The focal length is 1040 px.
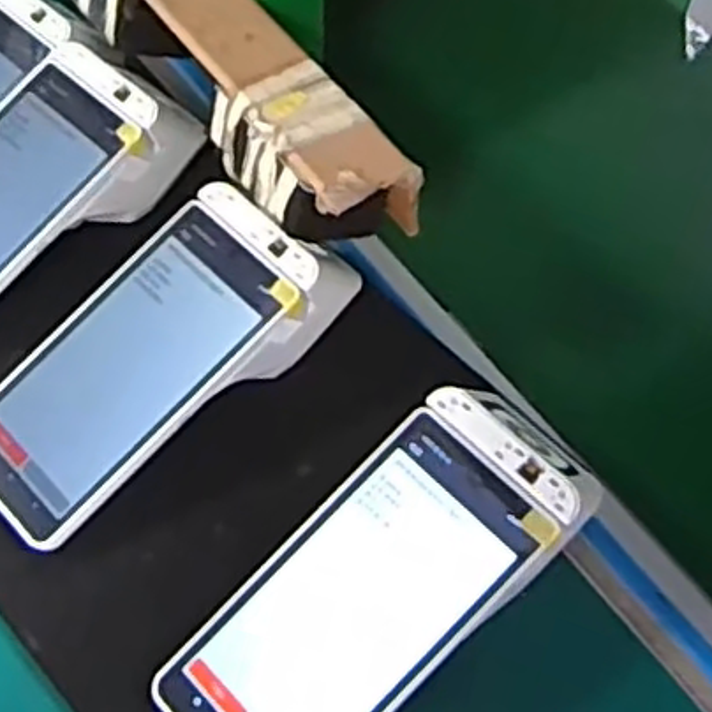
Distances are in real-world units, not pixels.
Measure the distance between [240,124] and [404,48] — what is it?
0.270 meters

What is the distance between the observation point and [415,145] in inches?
29.87

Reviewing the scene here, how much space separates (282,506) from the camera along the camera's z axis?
0.487m

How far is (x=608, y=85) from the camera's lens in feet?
2.423

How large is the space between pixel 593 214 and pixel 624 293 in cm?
6.3

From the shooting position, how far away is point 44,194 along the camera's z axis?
53.2 cm

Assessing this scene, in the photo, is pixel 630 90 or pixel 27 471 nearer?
pixel 27 471

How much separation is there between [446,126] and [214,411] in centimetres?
34.0

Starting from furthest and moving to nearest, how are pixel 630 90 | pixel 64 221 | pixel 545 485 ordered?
1. pixel 630 90
2. pixel 64 221
3. pixel 545 485

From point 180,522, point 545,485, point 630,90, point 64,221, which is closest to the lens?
point 545,485

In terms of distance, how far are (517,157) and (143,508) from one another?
1.385 ft

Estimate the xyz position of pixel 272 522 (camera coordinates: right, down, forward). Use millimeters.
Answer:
(-39, 78, 482)

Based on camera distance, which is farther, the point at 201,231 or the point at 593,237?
the point at 593,237

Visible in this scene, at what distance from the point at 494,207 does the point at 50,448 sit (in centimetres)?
41.8

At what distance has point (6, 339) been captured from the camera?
1.766 feet

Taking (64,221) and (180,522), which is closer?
(180,522)

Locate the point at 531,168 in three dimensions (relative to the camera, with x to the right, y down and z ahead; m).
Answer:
(0.128, -0.137, 0.771)

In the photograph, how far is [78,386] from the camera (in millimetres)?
491

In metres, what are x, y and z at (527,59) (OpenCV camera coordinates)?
(0.120, -0.207, 0.739)

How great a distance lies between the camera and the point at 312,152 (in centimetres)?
48.3

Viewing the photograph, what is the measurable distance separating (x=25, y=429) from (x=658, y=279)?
479mm

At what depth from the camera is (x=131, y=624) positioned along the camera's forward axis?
0.456 metres

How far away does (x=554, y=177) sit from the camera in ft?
2.530
